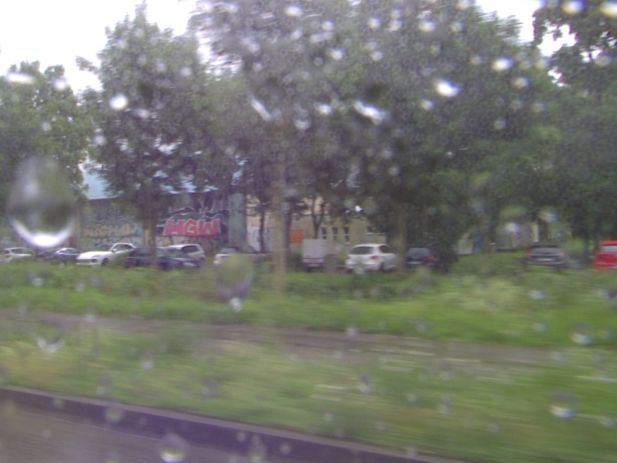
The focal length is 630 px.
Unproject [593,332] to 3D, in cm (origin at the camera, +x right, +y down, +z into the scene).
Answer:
(395, 138, 952)

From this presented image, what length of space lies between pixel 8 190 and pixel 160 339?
11.8m

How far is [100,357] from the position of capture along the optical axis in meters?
6.99

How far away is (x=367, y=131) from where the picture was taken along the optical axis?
56.6 feet

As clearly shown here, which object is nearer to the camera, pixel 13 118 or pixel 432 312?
pixel 432 312

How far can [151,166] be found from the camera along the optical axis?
2197cm

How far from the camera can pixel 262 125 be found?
40.3 feet

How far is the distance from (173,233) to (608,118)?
28.4 meters

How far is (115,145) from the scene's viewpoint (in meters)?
22.0

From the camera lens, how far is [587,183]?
107 feet

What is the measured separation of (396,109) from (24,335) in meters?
11.8

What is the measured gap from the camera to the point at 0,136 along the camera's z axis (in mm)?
15684

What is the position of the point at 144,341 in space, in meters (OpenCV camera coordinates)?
(-1.92, 1.24, 7.15)

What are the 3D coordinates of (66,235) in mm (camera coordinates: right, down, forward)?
(-20708, 303, 51435)

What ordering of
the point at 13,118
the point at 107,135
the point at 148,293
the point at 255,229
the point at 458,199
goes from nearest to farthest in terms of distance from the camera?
1. the point at 148,293
2. the point at 13,118
3. the point at 107,135
4. the point at 458,199
5. the point at 255,229

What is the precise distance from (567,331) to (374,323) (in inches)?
111

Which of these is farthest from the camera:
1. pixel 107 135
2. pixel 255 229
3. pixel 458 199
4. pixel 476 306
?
pixel 255 229

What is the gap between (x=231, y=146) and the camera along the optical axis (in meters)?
12.4

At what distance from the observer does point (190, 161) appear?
22.0 metres

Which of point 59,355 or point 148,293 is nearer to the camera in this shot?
point 59,355

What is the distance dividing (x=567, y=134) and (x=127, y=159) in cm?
2250

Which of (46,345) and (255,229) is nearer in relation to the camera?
(46,345)

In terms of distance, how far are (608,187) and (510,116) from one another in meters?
14.9
